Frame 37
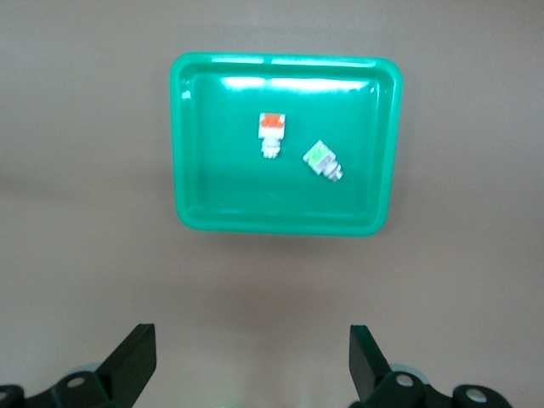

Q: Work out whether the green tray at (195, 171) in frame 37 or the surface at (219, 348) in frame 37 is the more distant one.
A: the surface at (219, 348) in frame 37
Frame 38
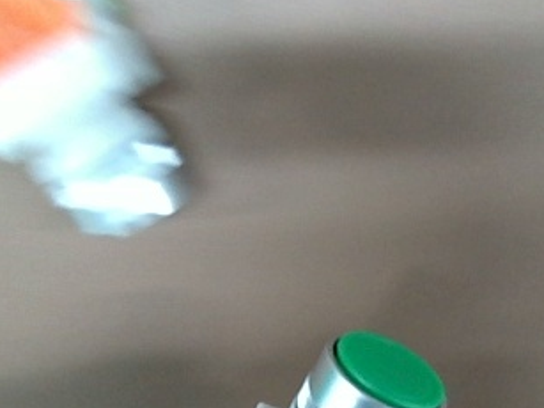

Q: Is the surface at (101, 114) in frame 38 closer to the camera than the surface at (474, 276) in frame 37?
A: yes
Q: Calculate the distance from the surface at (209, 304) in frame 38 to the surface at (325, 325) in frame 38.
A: 1.4 in
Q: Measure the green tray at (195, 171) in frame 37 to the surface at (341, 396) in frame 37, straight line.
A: 20.3 in
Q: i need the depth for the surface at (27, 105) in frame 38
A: 6.5 in
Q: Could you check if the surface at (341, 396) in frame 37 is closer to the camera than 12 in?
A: no
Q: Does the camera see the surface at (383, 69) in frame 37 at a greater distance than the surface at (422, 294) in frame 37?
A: no
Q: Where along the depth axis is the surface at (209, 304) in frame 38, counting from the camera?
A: 8.1 in
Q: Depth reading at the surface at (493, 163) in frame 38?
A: 7.5 in
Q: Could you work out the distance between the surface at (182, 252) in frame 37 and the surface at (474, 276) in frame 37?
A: 20.0 in
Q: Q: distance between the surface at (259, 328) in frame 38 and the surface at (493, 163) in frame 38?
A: 3.3 in
